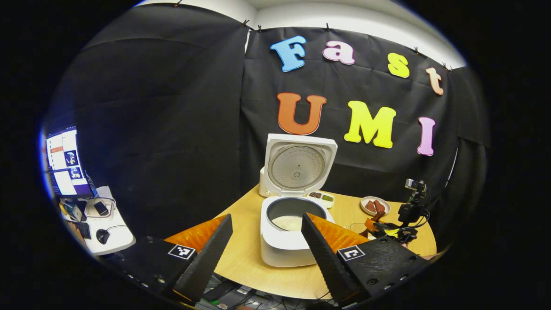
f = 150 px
Does the camera see the spot at pixel (390, 192) from a shorter distance than the pot? No
Between the white rice cooker and the spot at pixel (250, 227), which is nearer the lens? Pretty sure it's the white rice cooker.
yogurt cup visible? No
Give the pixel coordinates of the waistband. I don't see the waistband anywhere in the frame.
